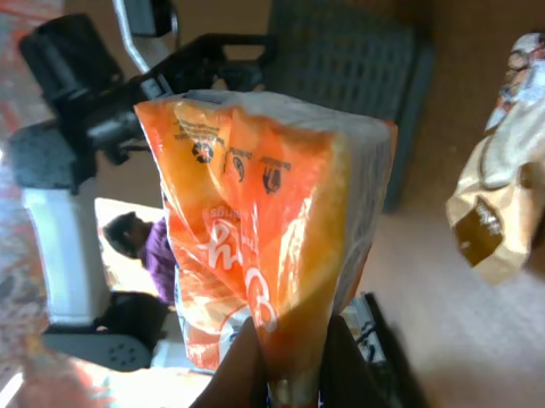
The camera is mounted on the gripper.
Prompt: Relative to the camera, is the point at [250, 360] farther off than the point at [0, 324]? True or false?
Response: false

Prompt: Relative to the camera, is the point at [428, 185] farther off than the point at [275, 154]? True or false?
Response: true

Prompt: Relative to the camera, is the point at [208, 308] farther off than the point at [39, 390]? True or false?
Response: false

Prompt: What's the 3D distance the point at [39, 390] to the point at [0, 324]? A rough figure will do. Use a full sentence.
Response: The distance separating the point at [39, 390] and the point at [0, 324] is roughly 0.68 m.

Prompt: Please report the distance between the lens and the point at [504, 359]. A rough figure will do. Use a full sentence.
Response: By my estimate, the point at [504, 359] is 0.35 m from the camera.

